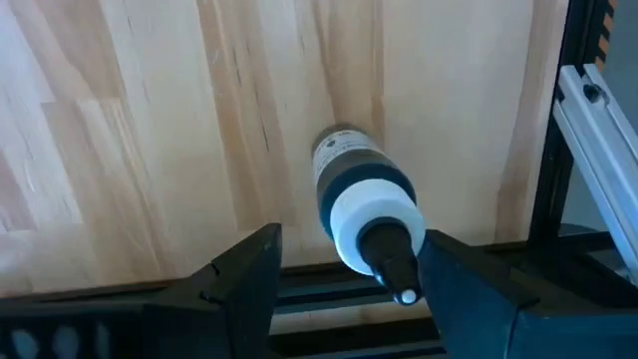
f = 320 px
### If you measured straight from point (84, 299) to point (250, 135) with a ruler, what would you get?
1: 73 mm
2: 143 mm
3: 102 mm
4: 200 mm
2

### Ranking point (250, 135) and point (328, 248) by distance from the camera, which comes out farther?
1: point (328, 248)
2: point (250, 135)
1

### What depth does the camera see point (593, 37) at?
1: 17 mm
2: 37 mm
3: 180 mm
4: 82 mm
3

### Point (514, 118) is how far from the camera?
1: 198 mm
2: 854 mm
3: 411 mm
1

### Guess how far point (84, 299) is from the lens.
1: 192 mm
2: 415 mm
1

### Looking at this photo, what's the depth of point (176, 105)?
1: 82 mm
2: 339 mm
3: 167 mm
3

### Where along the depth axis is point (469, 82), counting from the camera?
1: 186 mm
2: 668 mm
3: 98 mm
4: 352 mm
1

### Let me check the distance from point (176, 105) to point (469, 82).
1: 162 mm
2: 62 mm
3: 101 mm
1

